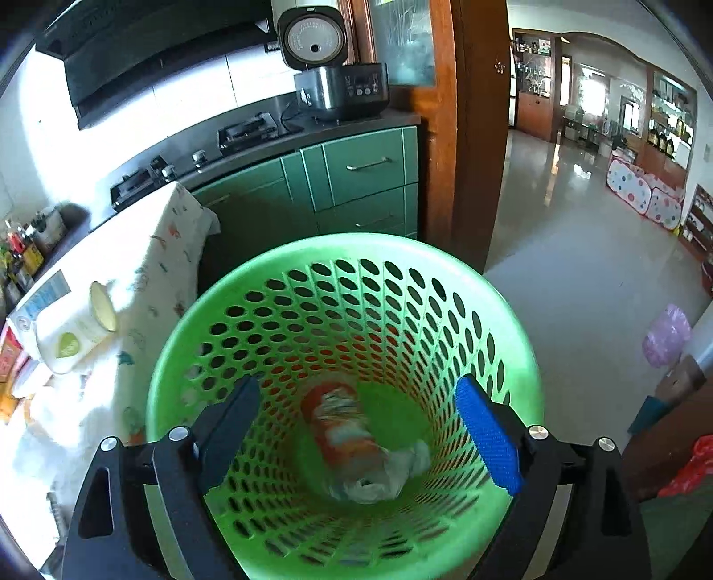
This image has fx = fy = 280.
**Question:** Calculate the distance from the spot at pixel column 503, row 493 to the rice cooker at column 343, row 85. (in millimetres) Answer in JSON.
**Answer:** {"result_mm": 880}

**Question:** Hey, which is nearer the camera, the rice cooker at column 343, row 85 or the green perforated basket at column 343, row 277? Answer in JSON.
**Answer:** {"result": "green perforated basket"}

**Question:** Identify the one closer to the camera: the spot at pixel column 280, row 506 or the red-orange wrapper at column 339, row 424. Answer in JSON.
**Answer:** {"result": "spot at pixel column 280, row 506"}

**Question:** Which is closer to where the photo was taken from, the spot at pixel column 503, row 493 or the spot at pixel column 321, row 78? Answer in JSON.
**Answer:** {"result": "spot at pixel column 503, row 493"}

